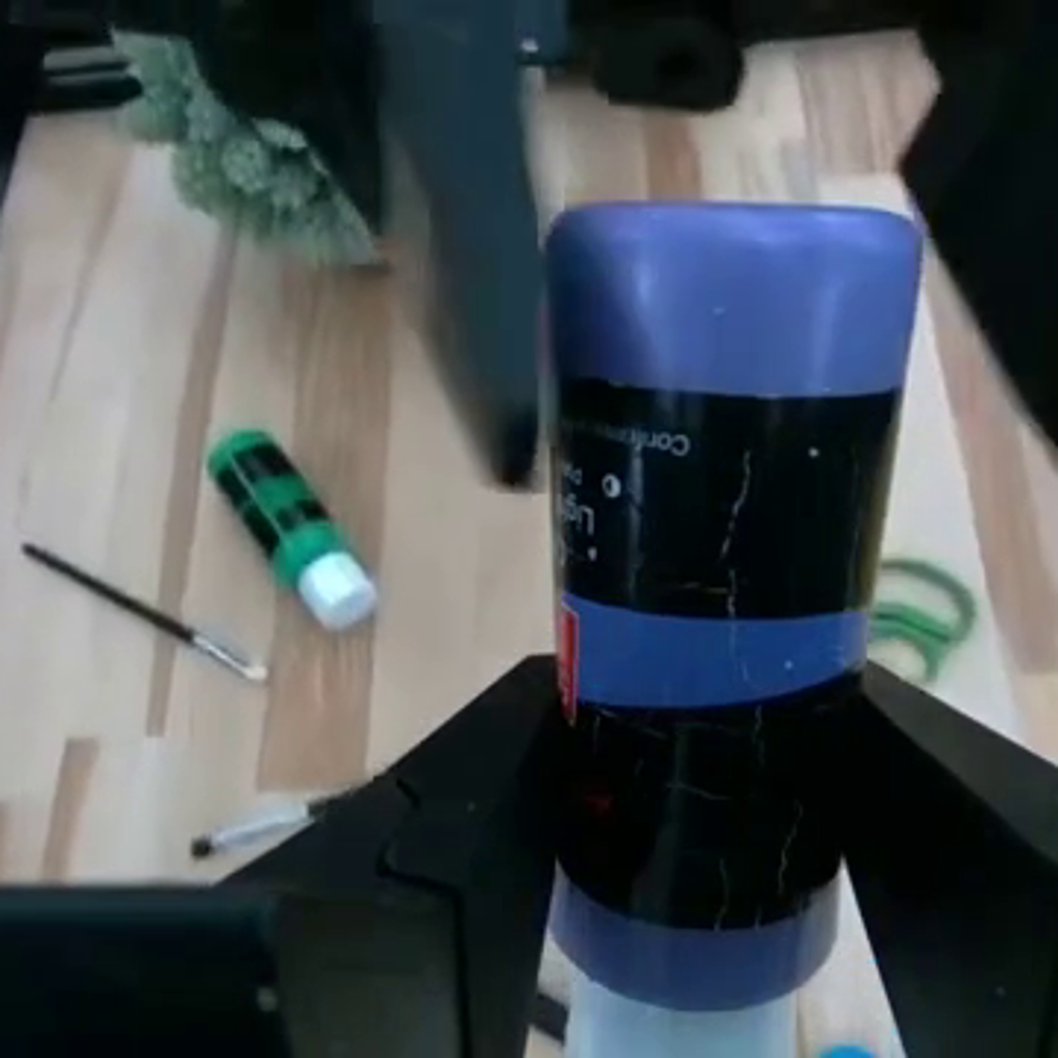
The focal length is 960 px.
the small paint bottle width across (meters): 0.031
the small paint bottle depth (meters): 0.409
direct distance the white cap at [336, 586]–the small paint bottle at [271, 498] (meters): 0.052
